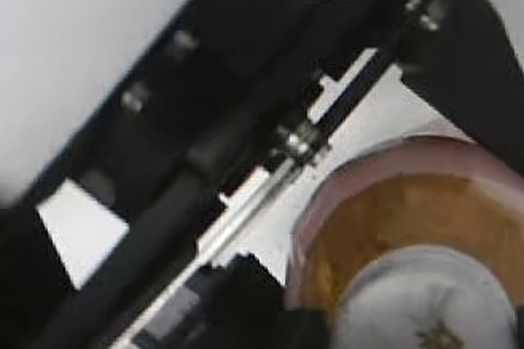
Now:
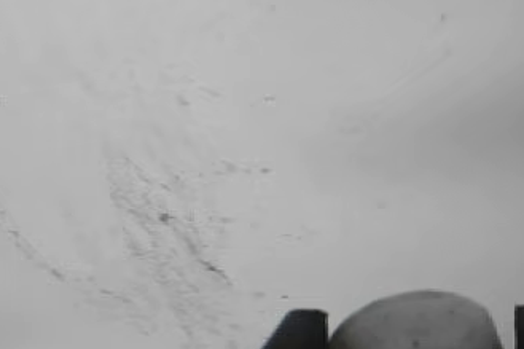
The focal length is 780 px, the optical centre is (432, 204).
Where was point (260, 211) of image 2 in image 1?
out of view
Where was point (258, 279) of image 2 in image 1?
out of view
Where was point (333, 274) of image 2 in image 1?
out of view
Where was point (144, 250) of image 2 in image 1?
out of view
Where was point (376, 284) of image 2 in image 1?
out of view
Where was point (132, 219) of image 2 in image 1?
out of view
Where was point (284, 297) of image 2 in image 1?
out of view
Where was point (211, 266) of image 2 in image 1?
out of view
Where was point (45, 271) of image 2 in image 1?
out of view
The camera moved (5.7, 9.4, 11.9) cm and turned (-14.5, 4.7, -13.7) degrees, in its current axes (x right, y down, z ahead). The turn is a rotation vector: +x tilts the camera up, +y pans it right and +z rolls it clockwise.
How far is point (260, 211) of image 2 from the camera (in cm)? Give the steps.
Same point in image 1: out of view, so can't triangulate
Depth by eye ≈ 25.7 cm
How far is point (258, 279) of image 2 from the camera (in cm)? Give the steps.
Same point in image 1: out of view, so can't triangulate
Depth by eye ≈ 26.5 cm
